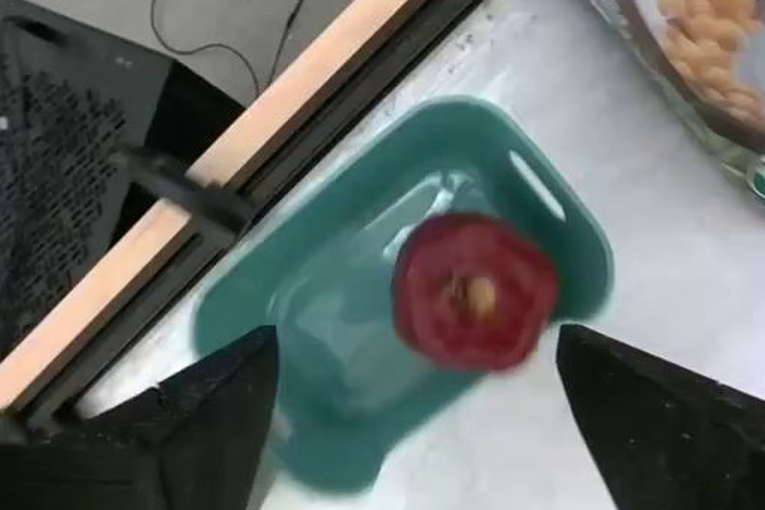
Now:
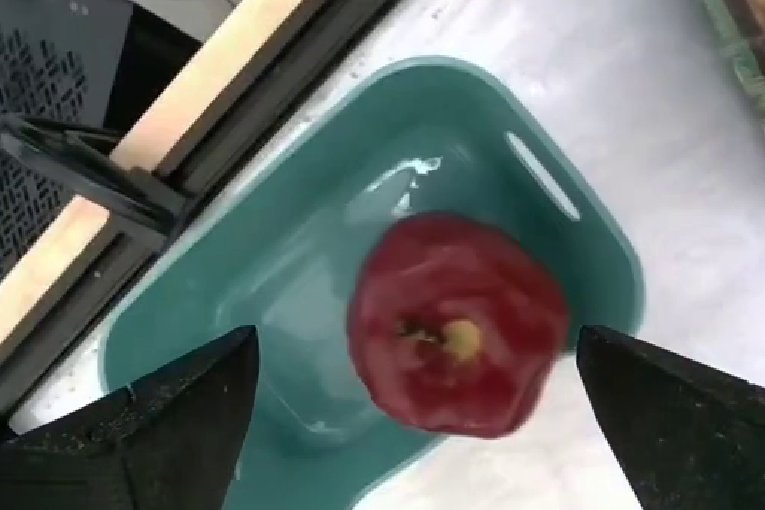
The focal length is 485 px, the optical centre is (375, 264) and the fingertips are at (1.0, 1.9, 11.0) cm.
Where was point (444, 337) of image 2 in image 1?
[469, 293]
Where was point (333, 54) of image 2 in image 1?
[373, 97]
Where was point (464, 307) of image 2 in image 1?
[484, 270]
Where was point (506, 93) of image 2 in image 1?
[511, 123]
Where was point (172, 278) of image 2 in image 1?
[245, 267]
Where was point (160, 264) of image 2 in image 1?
[231, 257]
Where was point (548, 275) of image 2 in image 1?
[543, 253]
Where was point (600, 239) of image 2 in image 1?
[582, 234]
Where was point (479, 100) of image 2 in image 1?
[490, 131]
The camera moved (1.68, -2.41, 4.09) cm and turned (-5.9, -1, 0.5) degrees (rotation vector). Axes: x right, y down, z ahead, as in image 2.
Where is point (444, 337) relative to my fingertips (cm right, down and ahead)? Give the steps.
Same point in image 1: (469, 293)
Lens distortion: small
Without the rotation = (469, 293) rotated by (5.9, 1, -0.5) degrees = (478, 242)
Shift in y = 242 − 337 = -95 px
Pixels from centre = 242 − 264 = -22 px
Depth = (focal length × move down − pixels from centre × move ahead) / shift = (485 × (-2.41) − (-22) × 4.09) / (-95) = (-1168.85 − (-89.98)) / (-95) = -1078.87 / (-95) = 11.4 cm
Right of the camera = (x − centre x) × depth / focal length = (444 − 375) × 11.4 / 485 = 1.6 cm
Down from the camera = (y − centre y) × depth / focal length = (337 − 264) × 11.4 / 485 = 1.7 cm
Offset = (right, down, depth) − fingertips = (1.6, 1.7, 11.4) − (1.0, 1.9, 11.0) = (0.6, -0.2, 0.4) cm
Between the fingers? yes
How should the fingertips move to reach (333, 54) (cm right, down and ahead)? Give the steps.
Same point in image 1: (373, 97)
Lens distortion: small
Without the rotation = (373, 97) rotated by (5.9, 1, -0.5) degrees = (380, 39)
Shift in x = 380 − 333 = 47 px
Pixels from centre = 380 − 375 = 5 px
Depth = (focal length × move right − pixels from centre × move ahead) / shift = (485 × 1.68 − 5 × 4.09) / 47 = (814.8 − 20.45) / 47 = 794.35 / 47 = 16.9 cm
Right of the camera = (x − centre x) × depth / focal length = (333 − 375) × 16.9 / 485 = -1.5 cm
Down from the camera = (y − centre y) × depth / focal length = (54 − 264) × 16.9 / 485 = -7.3 cm
Offset = (right, down, depth) − fingertips = (-1.5, -7.3, 16.9) − (1.0, 1.9, 11.0) = (-2.5, -9.2, 5.9) cm
Between the fingers? no
